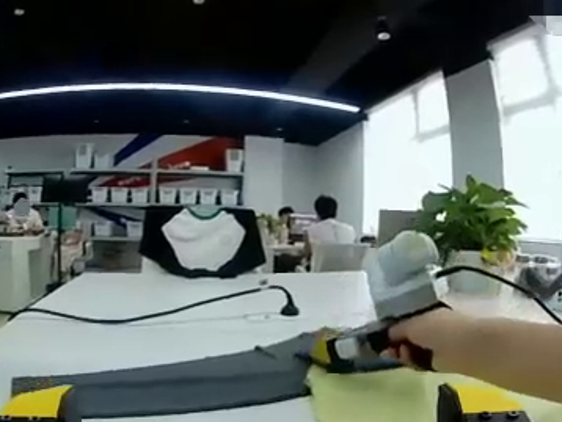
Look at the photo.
**Question:** Depth to the spot at (366, 248), please. (in m)
**Answer:** 2.81 meters.

**Question:** Which is nearest the camera out of the spot at (55, 251) and the spot at (71, 374)?
**Answer:** The spot at (71, 374) is nearer.

**Question:** How far into the scene is the spot at (69, 98), counting from the camera? (in m)
**Answer:** 3.91 meters, roughly.

**Question:** Quick sanity check: the spot at (179, 71) more than 5 meters out from the camera? (Y/N)
**Answer:** N

**Question:** distance from the spot at (206, 60) to the spot at (179, 71)? (in m)
**Answer:** Approximately 0.42 meters.

